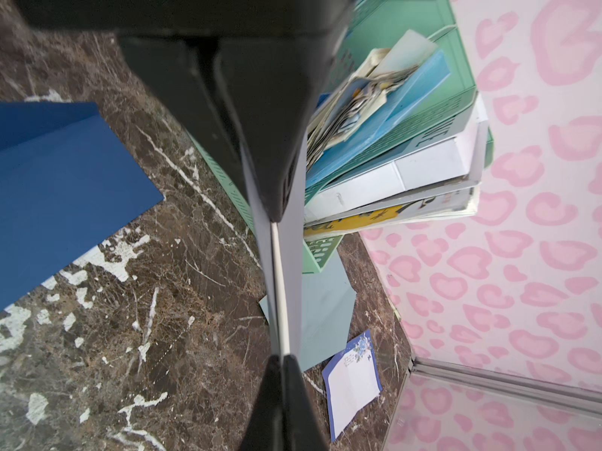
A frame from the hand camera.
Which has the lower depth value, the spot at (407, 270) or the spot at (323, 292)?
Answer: The nearer one is the spot at (323, 292).
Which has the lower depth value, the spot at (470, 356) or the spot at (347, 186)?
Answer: The nearer one is the spot at (347, 186).
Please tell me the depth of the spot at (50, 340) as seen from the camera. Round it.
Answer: It's 21 centimetres away.
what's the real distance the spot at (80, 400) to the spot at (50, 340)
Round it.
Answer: About 6 centimetres apart.
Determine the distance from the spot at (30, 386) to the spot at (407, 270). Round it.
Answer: They're about 68 centimetres apart.
